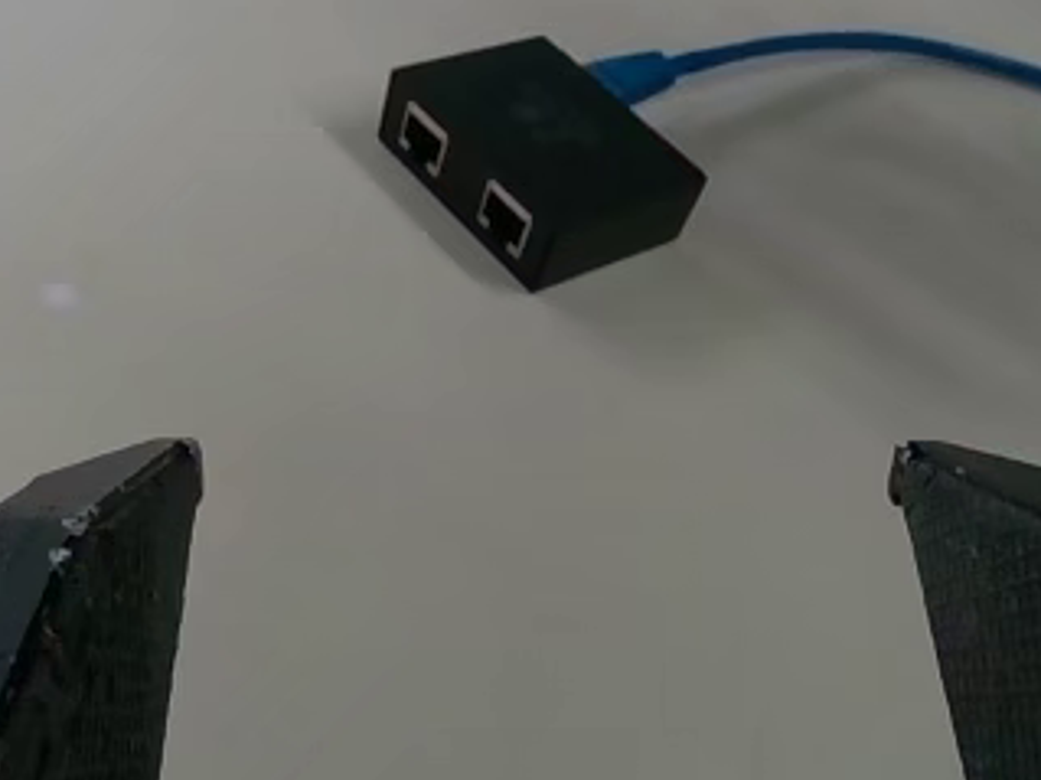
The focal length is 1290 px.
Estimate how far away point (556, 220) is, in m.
0.24
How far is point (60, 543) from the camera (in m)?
0.07
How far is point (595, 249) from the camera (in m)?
0.26
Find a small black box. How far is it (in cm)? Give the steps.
Position in the image: (553, 174)
Endpoints: (435, 64), (637, 250)
Size in pixels = √((637 − 435)² + (250 − 64)²) = 275 px
True size ≈ 5.7 cm
Distance from the camera = focal length × true size ÷ size in pixels = 1290 × 5.7 ÷ 275 = 26.7 cm
